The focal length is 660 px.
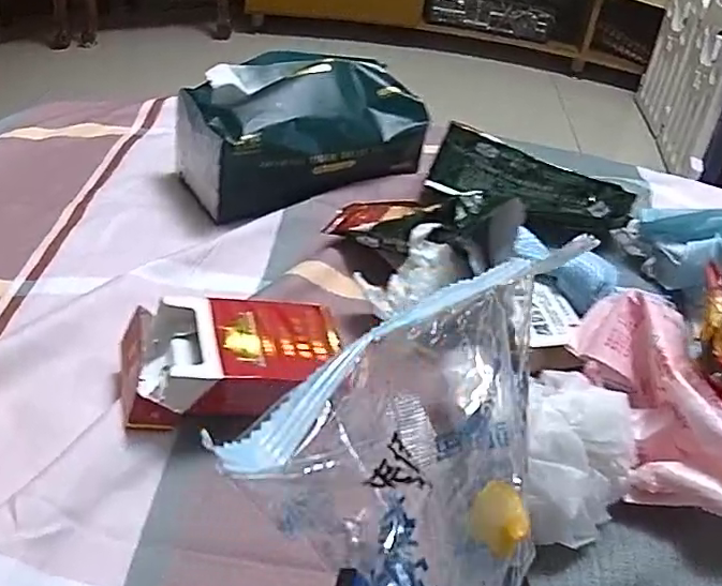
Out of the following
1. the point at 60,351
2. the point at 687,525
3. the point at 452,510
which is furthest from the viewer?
the point at 60,351

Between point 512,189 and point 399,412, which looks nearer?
point 399,412

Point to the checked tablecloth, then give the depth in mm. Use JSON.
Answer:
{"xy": [26, 509], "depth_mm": 229}

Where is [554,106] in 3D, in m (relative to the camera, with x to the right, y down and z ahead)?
(0.587, -0.608, 1.970)

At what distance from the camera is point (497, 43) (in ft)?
7.692

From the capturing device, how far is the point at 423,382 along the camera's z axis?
0.128 metres

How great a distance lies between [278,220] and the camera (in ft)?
1.355

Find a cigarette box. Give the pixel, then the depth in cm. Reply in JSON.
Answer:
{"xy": [231, 359], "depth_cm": 27.9}

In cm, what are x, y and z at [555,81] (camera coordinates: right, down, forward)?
(64.7, -75.8, 215.3)

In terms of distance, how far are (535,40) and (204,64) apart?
1.128 meters

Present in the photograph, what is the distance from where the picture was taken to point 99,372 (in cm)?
31.1

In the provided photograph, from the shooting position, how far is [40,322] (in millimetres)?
324

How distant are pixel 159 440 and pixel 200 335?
0.162 ft

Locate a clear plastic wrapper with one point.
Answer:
[413, 466]

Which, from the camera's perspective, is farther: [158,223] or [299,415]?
[158,223]

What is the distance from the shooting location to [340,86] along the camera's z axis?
43.7 cm

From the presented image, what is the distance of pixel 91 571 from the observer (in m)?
0.227

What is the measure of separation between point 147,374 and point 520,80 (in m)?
2.093

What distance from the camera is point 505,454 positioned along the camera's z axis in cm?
11.8

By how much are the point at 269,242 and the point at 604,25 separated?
2.181 meters
